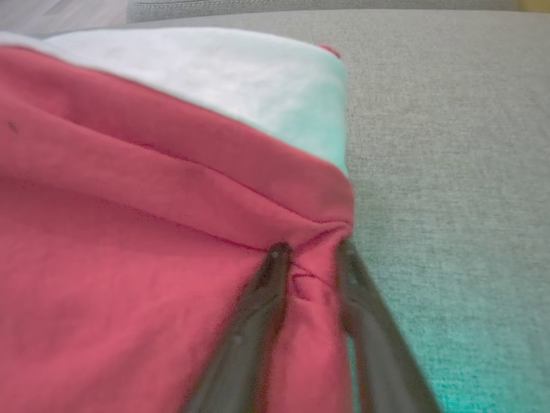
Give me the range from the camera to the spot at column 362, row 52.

Around 18.8 centimetres.

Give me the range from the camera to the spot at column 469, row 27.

Around 20.6 centimetres.

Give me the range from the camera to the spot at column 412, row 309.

Around 9.2 centimetres.

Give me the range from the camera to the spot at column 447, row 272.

Around 9.7 centimetres.

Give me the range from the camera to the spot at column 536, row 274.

Around 9.2 centimetres.

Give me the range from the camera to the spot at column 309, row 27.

Around 22.2 centimetres.

